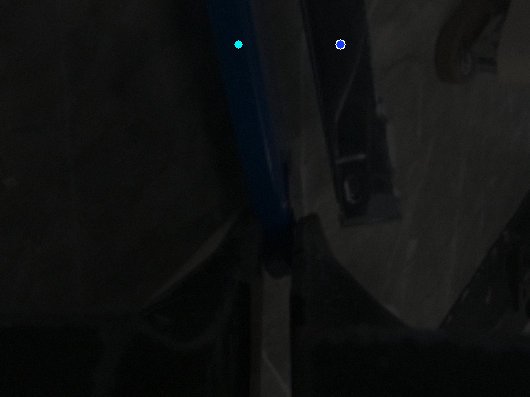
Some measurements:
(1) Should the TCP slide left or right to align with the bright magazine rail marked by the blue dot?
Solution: right
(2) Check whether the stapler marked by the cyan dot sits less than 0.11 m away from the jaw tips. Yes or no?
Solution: Yes.
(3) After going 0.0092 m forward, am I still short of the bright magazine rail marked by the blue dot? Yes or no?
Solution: Yes.
